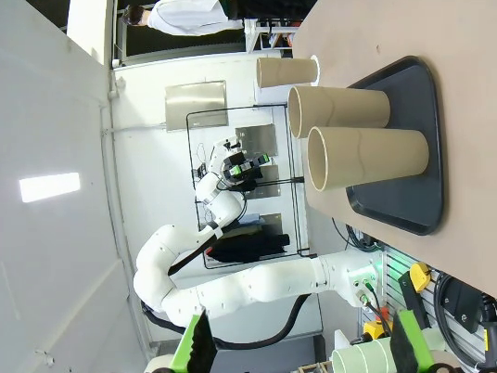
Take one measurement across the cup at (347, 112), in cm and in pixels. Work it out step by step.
Real span ≈ 17.1 cm
Edge pixels: (288, 112), (389, 112)
Span in the image = 389 - 288 = 101 px
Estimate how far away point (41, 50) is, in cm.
200.3
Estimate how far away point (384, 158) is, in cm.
42.1
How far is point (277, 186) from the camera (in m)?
4.21
